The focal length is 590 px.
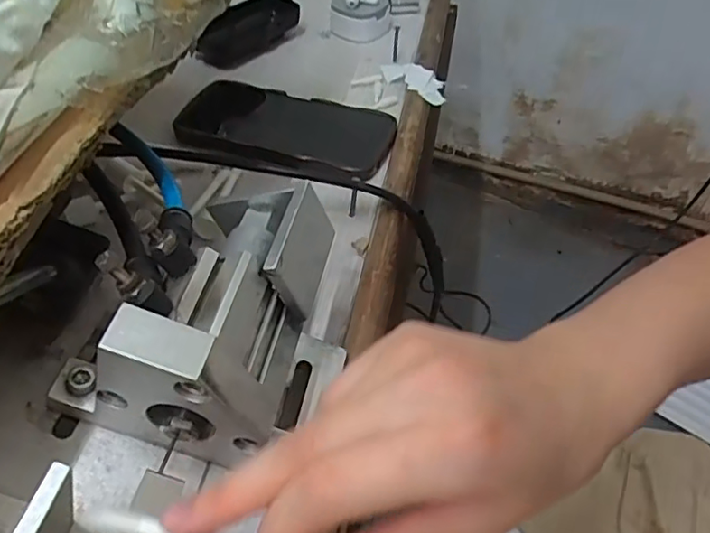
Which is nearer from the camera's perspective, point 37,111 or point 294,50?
point 37,111

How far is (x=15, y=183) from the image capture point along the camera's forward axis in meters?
0.210

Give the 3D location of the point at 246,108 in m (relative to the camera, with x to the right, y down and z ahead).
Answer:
(-0.093, -0.134, 0.513)

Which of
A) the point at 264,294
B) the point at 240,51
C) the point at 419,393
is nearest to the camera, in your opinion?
the point at 419,393

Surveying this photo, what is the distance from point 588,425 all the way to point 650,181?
4.328ft

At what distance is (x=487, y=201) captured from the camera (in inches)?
64.00

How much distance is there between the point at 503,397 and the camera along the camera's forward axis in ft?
0.574

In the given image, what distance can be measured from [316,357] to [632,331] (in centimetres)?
15.2

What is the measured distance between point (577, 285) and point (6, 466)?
54.03 inches

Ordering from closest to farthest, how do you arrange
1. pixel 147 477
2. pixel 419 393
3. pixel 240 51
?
pixel 419 393 < pixel 147 477 < pixel 240 51

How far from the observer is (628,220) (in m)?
1.448

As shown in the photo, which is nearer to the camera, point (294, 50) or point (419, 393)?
point (419, 393)

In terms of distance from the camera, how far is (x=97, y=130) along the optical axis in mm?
238

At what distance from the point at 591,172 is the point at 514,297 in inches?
13.82

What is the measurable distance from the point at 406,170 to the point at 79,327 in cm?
26.2

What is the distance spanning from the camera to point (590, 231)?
59.86 inches

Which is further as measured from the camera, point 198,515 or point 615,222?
point 615,222

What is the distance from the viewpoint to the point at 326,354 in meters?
0.314

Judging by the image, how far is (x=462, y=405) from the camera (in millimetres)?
170

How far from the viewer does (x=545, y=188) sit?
59.85 inches

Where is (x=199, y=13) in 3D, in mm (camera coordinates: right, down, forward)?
(-78, -126, 302)

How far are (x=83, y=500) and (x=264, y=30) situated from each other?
0.488 m

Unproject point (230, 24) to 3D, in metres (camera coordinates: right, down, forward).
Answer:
(-0.119, -0.232, 0.581)
